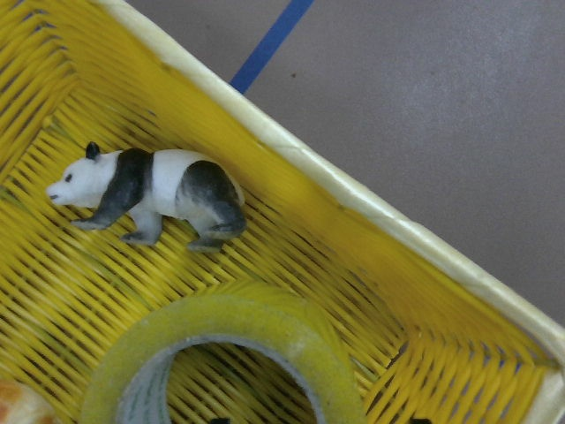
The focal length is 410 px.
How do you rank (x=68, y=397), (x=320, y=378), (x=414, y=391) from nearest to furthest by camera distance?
(x=320, y=378) → (x=414, y=391) → (x=68, y=397)

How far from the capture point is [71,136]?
0.686 ft

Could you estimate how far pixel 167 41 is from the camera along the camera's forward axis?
0.498 ft

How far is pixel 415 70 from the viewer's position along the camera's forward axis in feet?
0.717

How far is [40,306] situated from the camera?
20.8 cm

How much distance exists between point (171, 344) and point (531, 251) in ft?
0.607

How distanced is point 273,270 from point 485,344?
9.9 cm

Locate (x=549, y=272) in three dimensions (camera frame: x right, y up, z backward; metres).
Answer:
(0.140, -0.032, -0.213)

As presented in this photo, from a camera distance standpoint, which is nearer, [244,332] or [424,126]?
[244,332]

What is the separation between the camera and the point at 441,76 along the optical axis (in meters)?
0.218

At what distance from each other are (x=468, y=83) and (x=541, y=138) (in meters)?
0.048

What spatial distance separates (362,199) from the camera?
0.144m

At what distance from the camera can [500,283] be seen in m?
0.142

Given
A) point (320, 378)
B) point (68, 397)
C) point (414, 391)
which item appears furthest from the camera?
point (68, 397)

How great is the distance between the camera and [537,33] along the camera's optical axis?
21.8 cm

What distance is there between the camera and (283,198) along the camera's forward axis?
182 mm

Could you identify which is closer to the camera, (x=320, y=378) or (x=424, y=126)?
(x=320, y=378)

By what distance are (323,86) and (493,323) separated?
0.460 ft

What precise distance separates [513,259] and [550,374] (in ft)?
0.266

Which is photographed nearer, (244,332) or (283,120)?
(244,332)

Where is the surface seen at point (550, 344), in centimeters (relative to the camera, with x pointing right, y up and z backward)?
(9.3, -4.6, -14.0)

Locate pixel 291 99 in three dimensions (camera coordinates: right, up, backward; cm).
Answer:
(0.5, 6.0, -21.9)

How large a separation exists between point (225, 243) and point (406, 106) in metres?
0.120
